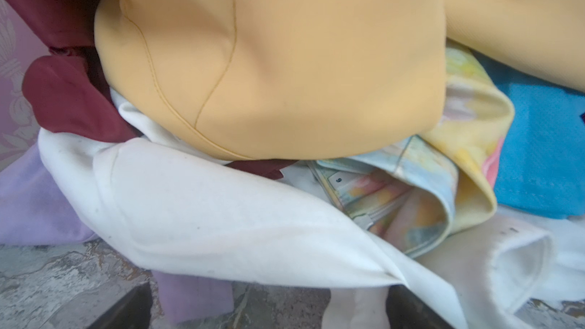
How far in front of the tool tip does the cloth at column 549, row 156 sit along the gripper's axis, ignoring sideways offset, in mm?
55
How should I move, left or right, to get my gripper in line with the cloth at column 549, row 156?
right
In the wrist cam, what up/down offset separates the end effector's pointing axis from the cloth at column 549, row 156, in mm? Use signs: + is down.
-29
